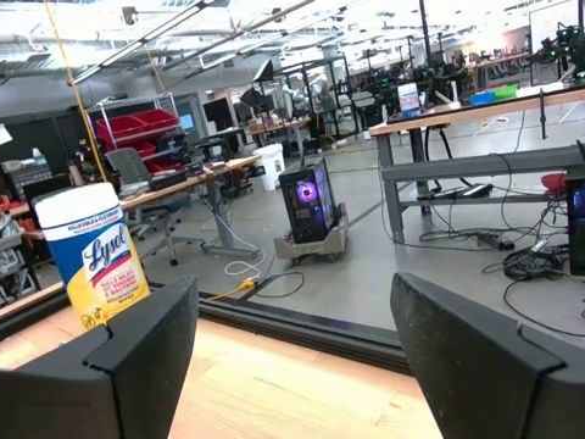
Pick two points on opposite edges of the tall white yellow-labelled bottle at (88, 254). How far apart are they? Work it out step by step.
Actual span ≈ 9.7 cm
Edges: (58, 266), (129, 238)
Span in pixels = √((129 − 58)² + (266 − 238)²) = 76 px
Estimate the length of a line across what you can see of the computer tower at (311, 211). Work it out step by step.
Actual span ≈ 47.9 cm
Edges: (302, 169), (318, 241)
Span in pixels = √((318 − 302)² + (241 − 169)²) = 74 px
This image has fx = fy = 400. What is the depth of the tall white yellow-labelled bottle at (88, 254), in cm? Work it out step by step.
Distance = focal length × actual span ÷ span in pixels = 400 × 9.7 ÷ 76 = 51.1 cm
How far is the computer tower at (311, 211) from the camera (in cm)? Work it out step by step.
Distance = focal length × actual span ÷ span in pixels = 400 × 47.9 ÷ 74 = 258.9 cm
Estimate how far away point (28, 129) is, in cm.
426.1
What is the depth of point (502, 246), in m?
2.201
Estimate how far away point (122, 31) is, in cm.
445.0
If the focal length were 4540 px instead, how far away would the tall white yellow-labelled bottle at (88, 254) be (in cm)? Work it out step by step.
Distance = focal length × actual span ÷ span in pixels = 4540 × 9.7 ÷ 76 = 579.4 cm
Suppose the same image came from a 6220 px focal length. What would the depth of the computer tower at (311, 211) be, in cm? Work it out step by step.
Distance = focal length × actual span ÷ span in pixels = 6220 × 47.9 ÷ 74 = 4026.2 cm
